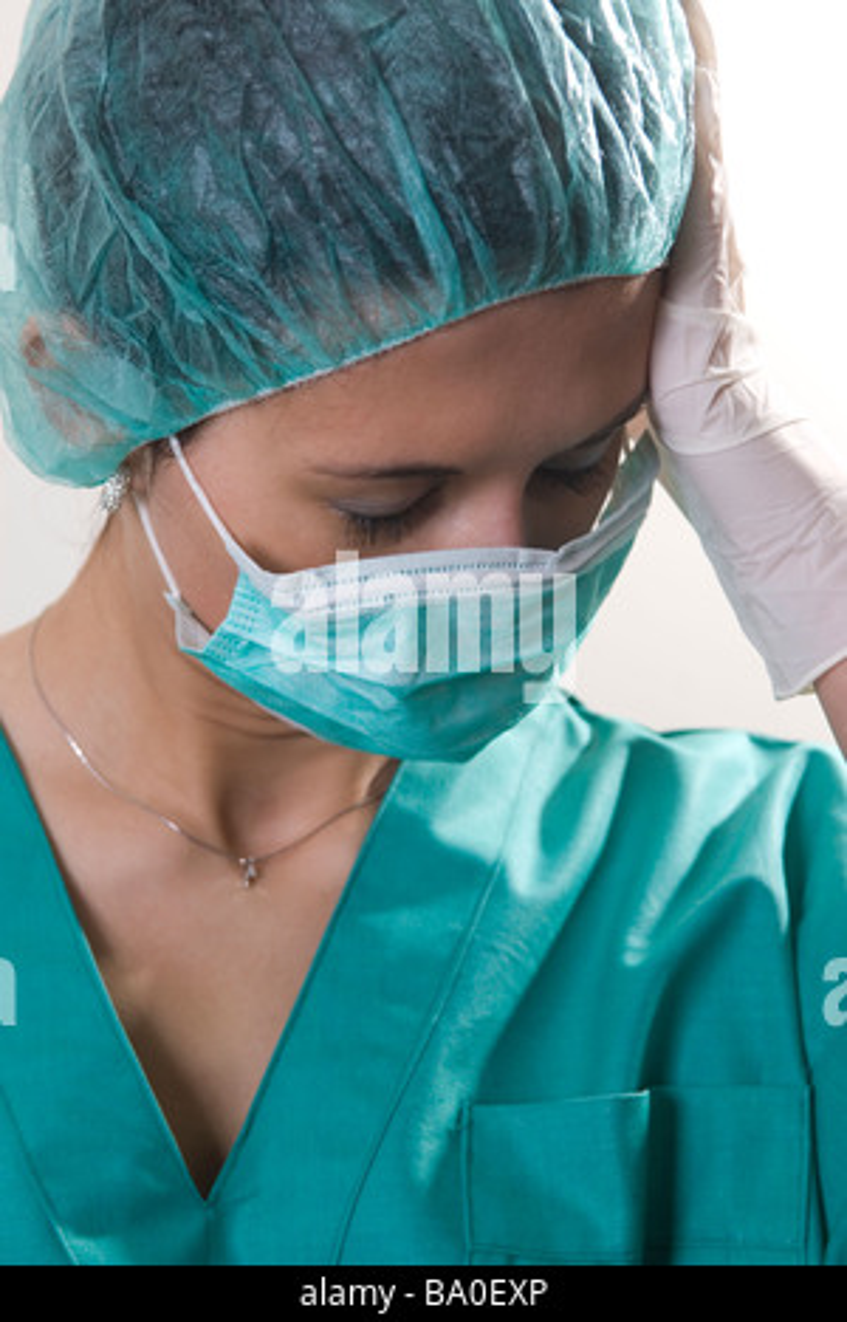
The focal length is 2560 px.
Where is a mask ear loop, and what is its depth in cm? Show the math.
Position in the image: (221, 526)
Edge pixels: (170, 439), (269, 594)
Size in the image = √((269 − 170)² + (594 − 439)²) = 184 px
Actual size ≈ 5.9 cm
Distance = focal length × actual size / size in the image = 2560 × 5.9 / 184 = 82.1 cm
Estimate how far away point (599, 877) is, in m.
0.926
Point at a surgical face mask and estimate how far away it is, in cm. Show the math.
Position in the image: (413, 631)
Edge pixels: (187, 653), (605, 597)
Size in the image = √((605 − 187)² + (653 − 597)²) = 422 px
Actual size ≈ 13.7 cm
Distance = focal length × actual size / size in the image = 2560 × 13.7 / 422 = 83.1 cm
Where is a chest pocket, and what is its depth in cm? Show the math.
Position in the image: (642, 1179)
Edge pixels: (467, 1187), (811, 1173)
Size in the image = √((811 − 467)² + (1187 − 1173)²) = 344 px
Actual size ≈ 11.9 cm
Distance = focal length × actual size / size in the image = 2560 × 11.9 / 344 = 88.6 cm
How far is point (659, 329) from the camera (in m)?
0.849
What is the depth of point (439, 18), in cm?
74.8
